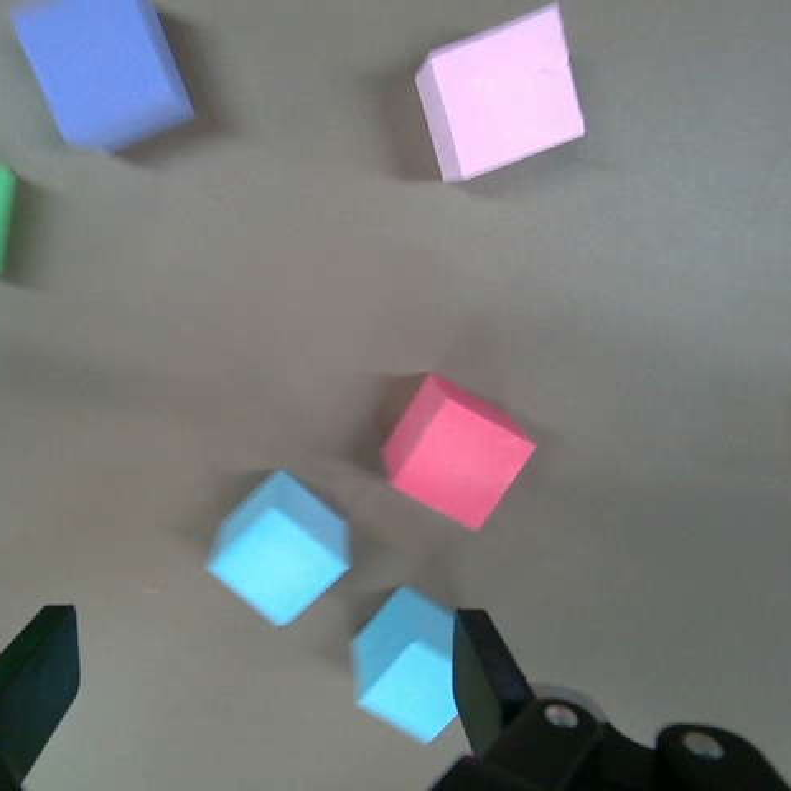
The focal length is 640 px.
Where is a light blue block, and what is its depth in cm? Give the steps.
Position in the image: (404, 650)
Opposite edges: (401, 589), (406, 732)
Span in the image = √((406 - 401)² + (732 - 589)²) = 143 px
Real span ≈ 9.1 cm
Depth = focal length × real span / span in the image = 640 × 9.1 / 143 = 40.7 cm
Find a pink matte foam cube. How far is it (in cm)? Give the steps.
Position in the image: (500, 98)
Opposite edges: (479, 36), (525, 158)
Span in the image = √((525 - 479)² + (158 - 36)²) = 130 px
Real span ≈ 6.0 cm
Depth = focal length × real span / span in the image = 640 × 6.0 / 130 = 29.5 cm
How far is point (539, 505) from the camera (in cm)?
43.6
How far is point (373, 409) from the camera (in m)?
0.419
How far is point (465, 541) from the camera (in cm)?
44.6
